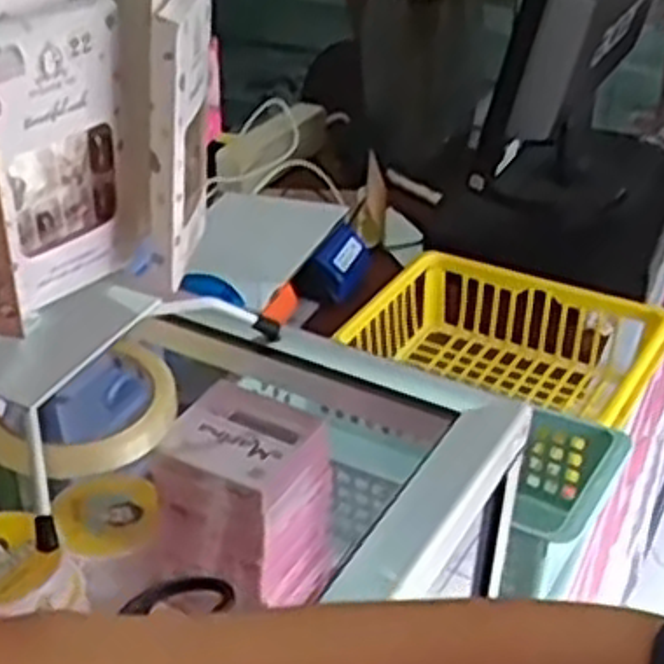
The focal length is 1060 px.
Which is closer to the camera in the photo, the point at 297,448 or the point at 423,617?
the point at 423,617

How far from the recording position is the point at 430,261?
1.012 metres

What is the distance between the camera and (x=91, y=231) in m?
0.473

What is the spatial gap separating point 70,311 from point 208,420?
0.344 feet

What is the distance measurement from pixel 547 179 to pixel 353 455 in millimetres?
489

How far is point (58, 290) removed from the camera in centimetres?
47.4

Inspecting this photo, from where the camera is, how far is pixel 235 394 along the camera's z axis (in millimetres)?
628

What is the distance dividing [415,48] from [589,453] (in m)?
0.643

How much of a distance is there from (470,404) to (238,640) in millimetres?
288

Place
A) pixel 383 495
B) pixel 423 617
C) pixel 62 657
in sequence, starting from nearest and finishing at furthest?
pixel 62 657 < pixel 423 617 < pixel 383 495

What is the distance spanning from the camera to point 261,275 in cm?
98.6

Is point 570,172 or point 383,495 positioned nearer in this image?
point 383,495

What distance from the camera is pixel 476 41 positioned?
129.4 cm

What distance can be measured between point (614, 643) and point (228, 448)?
0.307 metres

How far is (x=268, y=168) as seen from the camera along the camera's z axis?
1.250m

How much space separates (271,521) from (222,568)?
0.059 meters

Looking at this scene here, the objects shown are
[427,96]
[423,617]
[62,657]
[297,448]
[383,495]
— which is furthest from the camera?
[427,96]

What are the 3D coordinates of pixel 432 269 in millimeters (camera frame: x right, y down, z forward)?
(95, -57, 1012)

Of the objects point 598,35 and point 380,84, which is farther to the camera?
point 380,84

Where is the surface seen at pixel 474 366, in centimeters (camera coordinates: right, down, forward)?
(13.7, 3.3, 102.6)

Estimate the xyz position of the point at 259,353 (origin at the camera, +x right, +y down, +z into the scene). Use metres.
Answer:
(-0.040, 0.012, 0.586)

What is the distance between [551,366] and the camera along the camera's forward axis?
981 millimetres

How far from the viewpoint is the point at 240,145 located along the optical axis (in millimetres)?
1263
